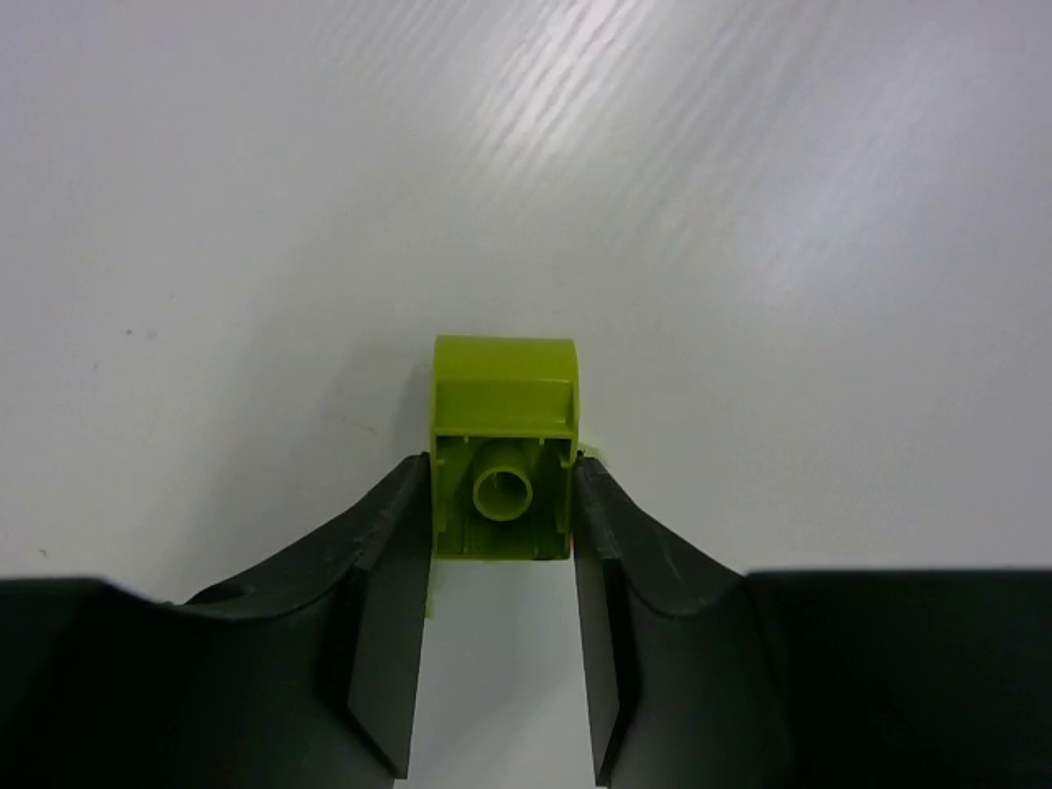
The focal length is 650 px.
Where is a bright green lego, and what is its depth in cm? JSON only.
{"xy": [505, 406], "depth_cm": 13.7}
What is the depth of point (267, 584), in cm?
7.8
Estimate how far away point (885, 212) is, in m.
0.177
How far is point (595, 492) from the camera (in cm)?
11.9
